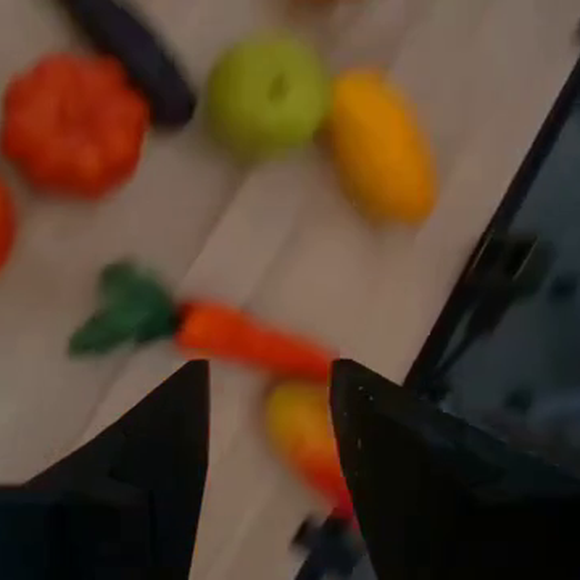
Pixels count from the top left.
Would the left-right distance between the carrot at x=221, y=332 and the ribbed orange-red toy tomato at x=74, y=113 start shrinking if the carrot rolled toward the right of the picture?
no
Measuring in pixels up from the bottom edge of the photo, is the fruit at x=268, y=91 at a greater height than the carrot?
yes
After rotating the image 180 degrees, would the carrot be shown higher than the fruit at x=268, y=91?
yes
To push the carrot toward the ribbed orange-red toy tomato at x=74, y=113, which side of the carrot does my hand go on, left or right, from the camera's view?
right
